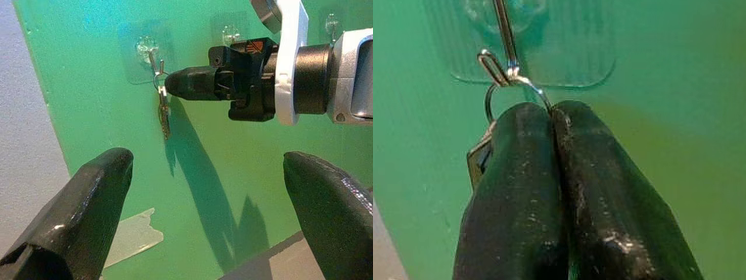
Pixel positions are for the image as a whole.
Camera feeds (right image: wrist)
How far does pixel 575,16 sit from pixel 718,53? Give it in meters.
0.036 m

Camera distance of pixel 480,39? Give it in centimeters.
12.1 cm

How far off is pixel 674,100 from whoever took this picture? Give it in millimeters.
110 mm

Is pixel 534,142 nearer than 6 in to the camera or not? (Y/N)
Y

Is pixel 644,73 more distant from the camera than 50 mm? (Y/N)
Y

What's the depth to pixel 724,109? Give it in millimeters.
107 mm

